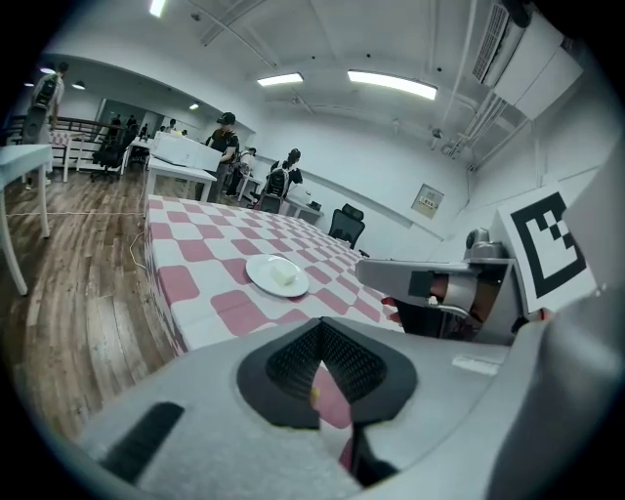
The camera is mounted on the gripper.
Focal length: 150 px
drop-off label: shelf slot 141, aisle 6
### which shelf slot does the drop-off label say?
the label says shelf slot 141.

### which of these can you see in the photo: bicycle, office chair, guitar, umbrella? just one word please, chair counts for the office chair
chair

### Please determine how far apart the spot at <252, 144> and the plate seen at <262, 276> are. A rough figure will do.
They're about 5.5 meters apart.

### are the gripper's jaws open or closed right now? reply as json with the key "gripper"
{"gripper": "closed"}

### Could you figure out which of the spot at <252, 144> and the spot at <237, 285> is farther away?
The spot at <252, 144> is more distant.

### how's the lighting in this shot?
the room is brightly lit by ceiling lights, though the edges of the picture are dark.

